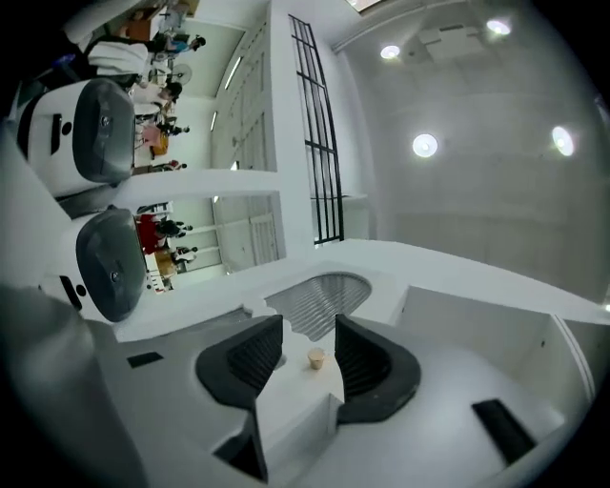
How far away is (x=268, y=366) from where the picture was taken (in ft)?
0.25

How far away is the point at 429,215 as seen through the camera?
2748 millimetres

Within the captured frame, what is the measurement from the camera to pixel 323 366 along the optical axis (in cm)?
13.6

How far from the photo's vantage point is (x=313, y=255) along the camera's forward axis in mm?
1612

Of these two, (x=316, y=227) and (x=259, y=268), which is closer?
(x=259, y=268)

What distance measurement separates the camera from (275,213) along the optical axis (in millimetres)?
1614

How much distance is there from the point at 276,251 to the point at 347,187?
2.27 m

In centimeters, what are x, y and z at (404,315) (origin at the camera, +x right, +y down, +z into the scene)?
(26.1, 18.9, 32.0)

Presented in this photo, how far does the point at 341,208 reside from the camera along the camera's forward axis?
2.42 meters

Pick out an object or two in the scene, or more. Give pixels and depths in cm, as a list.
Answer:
- knob [315,359]: 13.1 cm

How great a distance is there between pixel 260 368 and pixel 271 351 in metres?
0.01

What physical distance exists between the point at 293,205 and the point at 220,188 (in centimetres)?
78.8

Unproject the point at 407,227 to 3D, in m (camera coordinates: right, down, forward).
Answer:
(2.530, -0.453, 3.190)

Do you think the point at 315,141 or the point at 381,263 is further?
the point at 315,141

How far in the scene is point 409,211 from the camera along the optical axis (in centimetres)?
291.6

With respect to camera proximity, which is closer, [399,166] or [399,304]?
[399,304]

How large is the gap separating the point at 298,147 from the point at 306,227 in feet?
3.28

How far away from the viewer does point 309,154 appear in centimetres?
193.5
